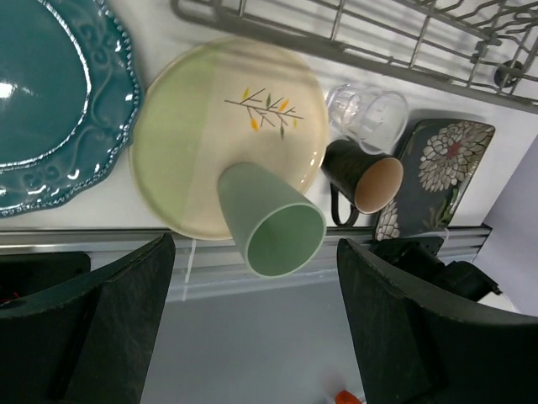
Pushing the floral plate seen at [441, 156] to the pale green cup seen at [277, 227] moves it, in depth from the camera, closer
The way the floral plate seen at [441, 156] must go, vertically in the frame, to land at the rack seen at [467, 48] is up.
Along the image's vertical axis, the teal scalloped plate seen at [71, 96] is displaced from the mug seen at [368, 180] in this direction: up.
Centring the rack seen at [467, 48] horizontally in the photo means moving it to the left.
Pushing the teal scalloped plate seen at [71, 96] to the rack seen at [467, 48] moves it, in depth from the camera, farther
